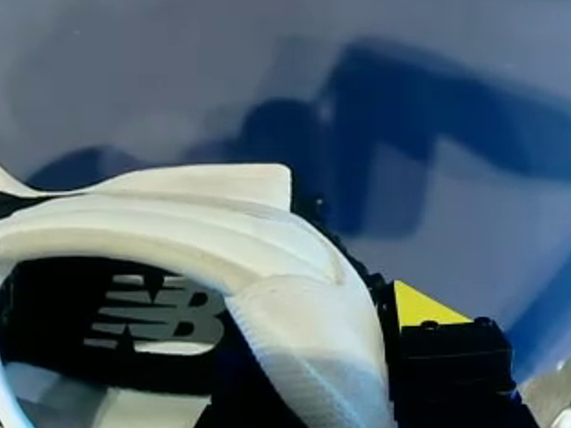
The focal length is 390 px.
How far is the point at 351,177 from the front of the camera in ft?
1.104

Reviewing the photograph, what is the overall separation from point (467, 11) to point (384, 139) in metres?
0.164

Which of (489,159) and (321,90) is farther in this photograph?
(489,159)

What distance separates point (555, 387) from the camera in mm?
1466

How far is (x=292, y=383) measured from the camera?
0.234 ft

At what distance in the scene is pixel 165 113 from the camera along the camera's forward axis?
309mm

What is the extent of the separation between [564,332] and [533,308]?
93 mm

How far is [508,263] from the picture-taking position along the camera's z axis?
0.375 m

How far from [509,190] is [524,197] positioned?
25 millimetres

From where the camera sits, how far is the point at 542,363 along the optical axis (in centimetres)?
41.6

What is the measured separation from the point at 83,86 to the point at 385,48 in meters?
0.279

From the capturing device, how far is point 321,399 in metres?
0.070

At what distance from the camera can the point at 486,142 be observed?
345 mm

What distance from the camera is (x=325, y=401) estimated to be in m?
0.069

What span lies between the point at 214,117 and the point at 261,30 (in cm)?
8.5

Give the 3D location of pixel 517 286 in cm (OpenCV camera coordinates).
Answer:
(26.0, 9.6, 38.3)

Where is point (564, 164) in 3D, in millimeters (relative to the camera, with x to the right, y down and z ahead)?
(324, -47, 362)

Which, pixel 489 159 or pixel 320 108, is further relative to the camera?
pixel 489 159

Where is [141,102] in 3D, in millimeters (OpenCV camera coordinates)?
(-127, -88, 305)

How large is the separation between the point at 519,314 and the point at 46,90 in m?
0.557

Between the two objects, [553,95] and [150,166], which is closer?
[150,166]
